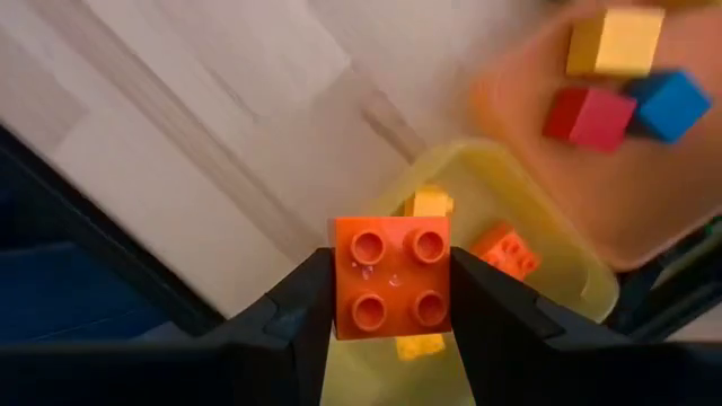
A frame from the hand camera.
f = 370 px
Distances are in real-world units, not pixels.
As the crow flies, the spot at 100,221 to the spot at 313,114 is 0.16m.
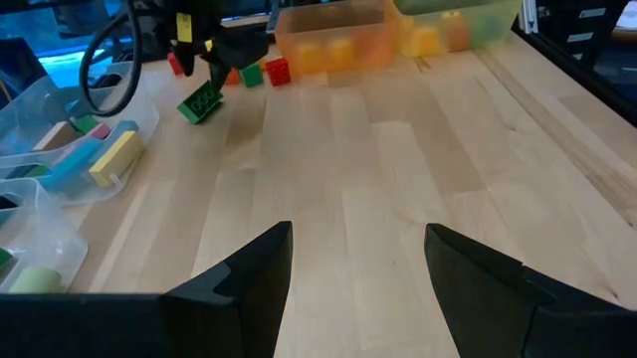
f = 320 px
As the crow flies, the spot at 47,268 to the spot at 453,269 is 0.33m.
